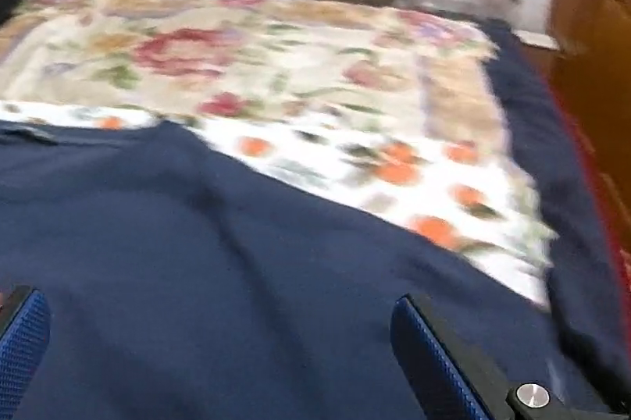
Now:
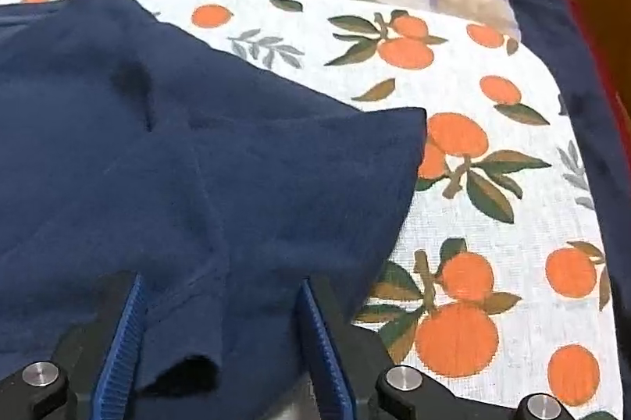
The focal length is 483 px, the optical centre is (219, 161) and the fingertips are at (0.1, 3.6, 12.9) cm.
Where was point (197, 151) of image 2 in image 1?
[262, 256]
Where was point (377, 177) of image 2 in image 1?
[399, 271]
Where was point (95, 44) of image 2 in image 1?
[175, 171]
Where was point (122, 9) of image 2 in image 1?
[193, 144]
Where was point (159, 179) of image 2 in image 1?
[235, 275]
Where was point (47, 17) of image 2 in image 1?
[130, 145]
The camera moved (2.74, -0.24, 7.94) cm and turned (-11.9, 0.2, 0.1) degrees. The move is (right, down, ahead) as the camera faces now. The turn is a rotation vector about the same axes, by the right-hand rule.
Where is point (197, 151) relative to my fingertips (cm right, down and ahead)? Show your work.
In image 1: (262, 256)
Lens distortion: small
Corrected for the turn = (262, 256) rotated by (11.9, -0.2, -0.1) degrees = (260, 154)
Parallax in x = 260 − 197 = 63 px
Pixels from centre = 260 − 219 = 41 px
Depth = (focal length × move right − pixels from centre × move ahead) / parallax = (483 × 2.74 − 41 × 7.94) / 63 = (1323.42 − 325.54) / 63 = 997.88 / 63 = 15.8 cm
Right of the camera = (x − centre x) × depth / focal length = (197 − 219) × 15.8 / 483 = -0.7 cm
Down from the camera = (y − centre y) × depth / focal length = (151 − 161) × 15.8 / 483 = -0.3 cm
From the fingertips = (right, down, depth) − fingertips = (-0.7, -0.3, 15.8) − (0.1, 3.6, 12.9) = (-0.8, -3.9, 2.9) cm
Would the fingertips close on that exact spot? no
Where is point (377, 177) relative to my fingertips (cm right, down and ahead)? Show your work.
In image 1: (399, 271)
Lens distortion: too large to triangulate
Depth ≈ 14.8 cm
Right of the camera ≈ 5.0 cm
Down from the camera ≈ 0.5 cm
From the fingertips = (right, down, depth) − fingertips = (5.0, 0.5, 14.8) − (0.1, 3.6, 12.9) = (4.9, -3.1, 1.9) cm
Would the fingertips close on that exact spot? no
